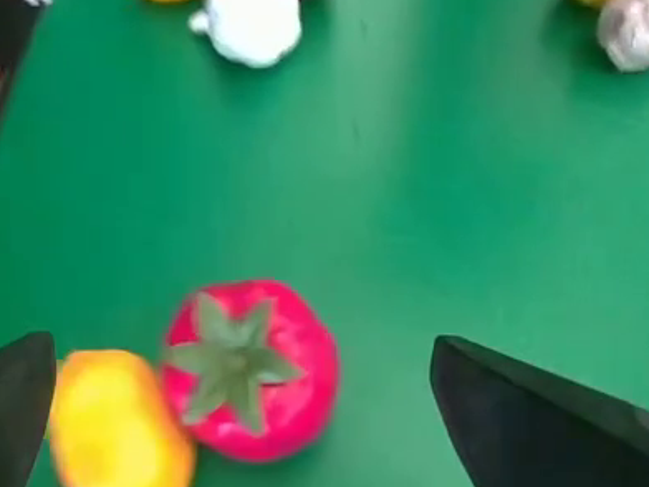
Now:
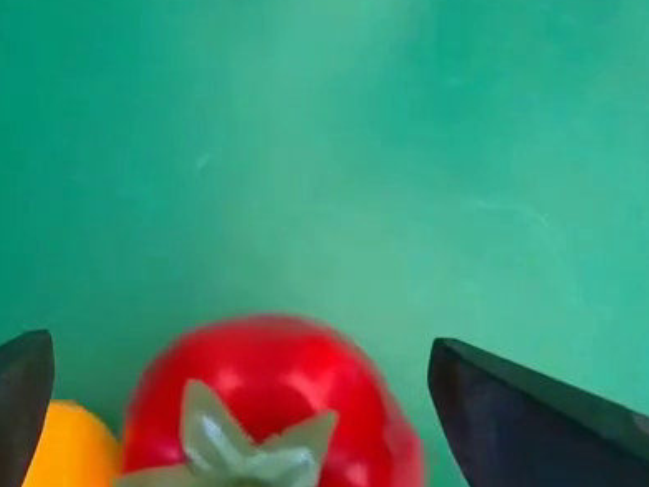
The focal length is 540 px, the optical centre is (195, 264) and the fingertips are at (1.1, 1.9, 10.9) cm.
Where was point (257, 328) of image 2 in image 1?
[238, 283]
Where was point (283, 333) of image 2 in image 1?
[252, 283]
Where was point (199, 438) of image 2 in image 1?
[201, 322]
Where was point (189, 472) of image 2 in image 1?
[196, 345]
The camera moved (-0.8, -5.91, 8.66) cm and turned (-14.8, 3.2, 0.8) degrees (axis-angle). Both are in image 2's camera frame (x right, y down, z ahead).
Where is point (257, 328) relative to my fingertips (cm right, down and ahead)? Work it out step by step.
In image 1: (238, 283)
Lens distortion: small
With the camera's turn undone = (238, 283) rotated by (14.8, -3.2, -0.8) degrees = (208, 141)
Shift in y = 141 - 328 = -187 px
Pixels from centre = 141 - 264 = -123 px
Depth = (focal length * move down - pixels from centre * move ahead) / shift = (540 * (-5.91) - (-123) * 8.66) / (-187) = (-3191.4 - (-1065.18)) / (-187) = -2126.22 / (-187) = 11.4 cm
Right of the camera = (x - centre x) * depth / focal length = (257 - 195) * 11.4 / 540 = 1.3 cm
Down from the camera = (y - centre y) * depth / focal length = (328 - 264) * 11.4 / 540 = 1.4 cm
Offset = (right, down, depth) - fingertips = (1.3, 1.4, 11.4) - (1.1, 1.9, 10.9) = (0.2, -0.5, 0.5) cm
Between the fingers? maybe
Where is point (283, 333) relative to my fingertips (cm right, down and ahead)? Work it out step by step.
In image 1: (252, 283)
Lens distortion: small
With the camera's turn undone = (252, 283) rotated by (14.8, -3.2, -0.8) degrees = (222, 141)
Shift in y = 141 - 333 = -192 px
Pixels from centre = 141 - 264 = -123 px
Depth = (focal length * move down - pixels from centre * move ahead) / shift = (540 * (-5.91) - (-123) * 8.66) / (-192) = (-3191.4 - (-1065.18)) / (-192) = -2126.22 / (-192) = 11.1 cm
Right of the camera = (x - centre x) * depth / focal length = (283 - 195) * 11.1 / 540 = 1.8 cm
Down from the camera = (y - centre y) * depth / focal length = (333 - 264) * 11.1 / 540 = 1.4 cm
Offset = (right, down, depth) - fingertips = (1.8, 1.4, 11.1) - (1.1, 1.9, 10.9) = (0.7, -0.5, 0.2) cm
Between the fingers? yes
